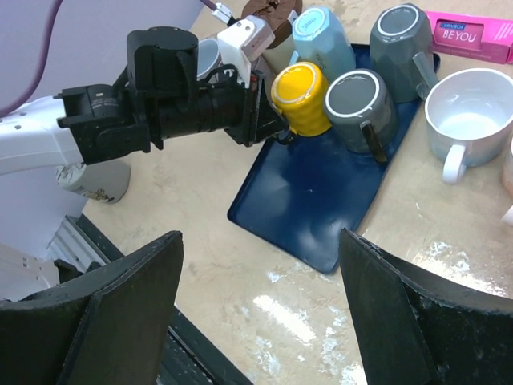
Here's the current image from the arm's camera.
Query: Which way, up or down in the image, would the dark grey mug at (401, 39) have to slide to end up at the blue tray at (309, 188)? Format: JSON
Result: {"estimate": "down"}
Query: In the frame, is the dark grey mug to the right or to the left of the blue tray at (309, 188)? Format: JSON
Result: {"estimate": "right"}
